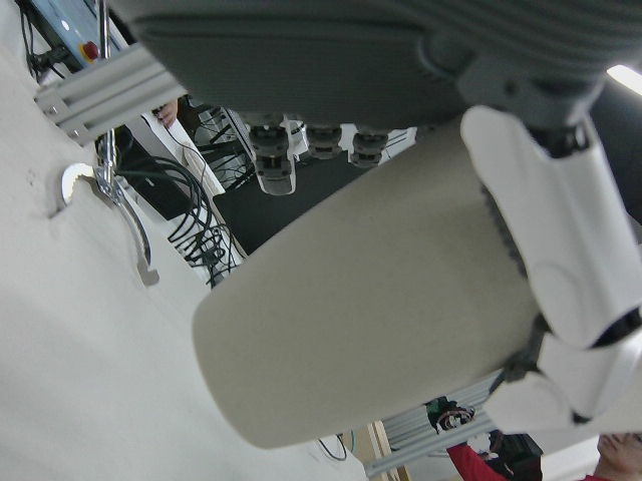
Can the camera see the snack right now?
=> no
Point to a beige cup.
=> column 381, row 310
